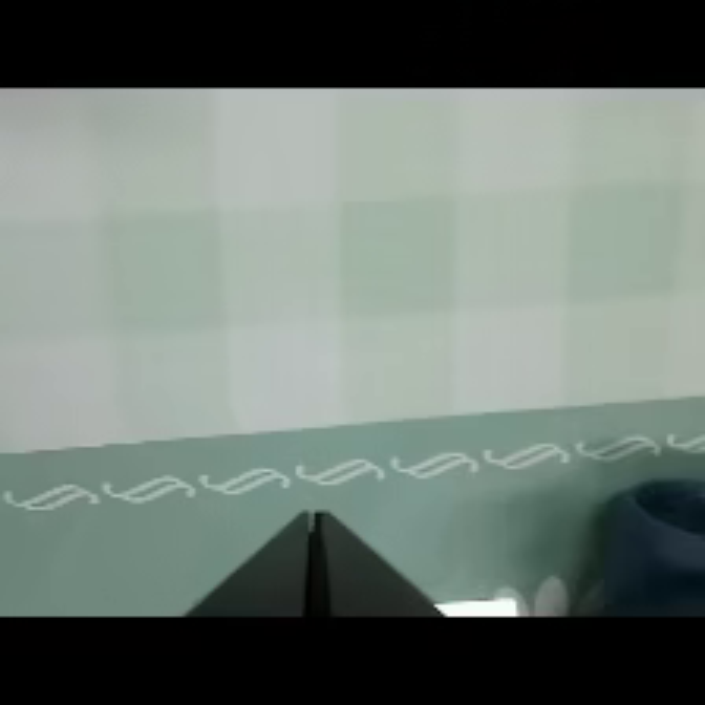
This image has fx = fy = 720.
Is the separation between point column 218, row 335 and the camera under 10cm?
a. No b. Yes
a.
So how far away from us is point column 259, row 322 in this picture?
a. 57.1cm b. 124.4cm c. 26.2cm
c.
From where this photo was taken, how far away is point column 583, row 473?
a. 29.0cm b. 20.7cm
a.
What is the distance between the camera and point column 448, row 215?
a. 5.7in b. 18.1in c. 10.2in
c.
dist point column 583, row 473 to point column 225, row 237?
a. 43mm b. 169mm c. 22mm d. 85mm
b.
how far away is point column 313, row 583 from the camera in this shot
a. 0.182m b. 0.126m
a.
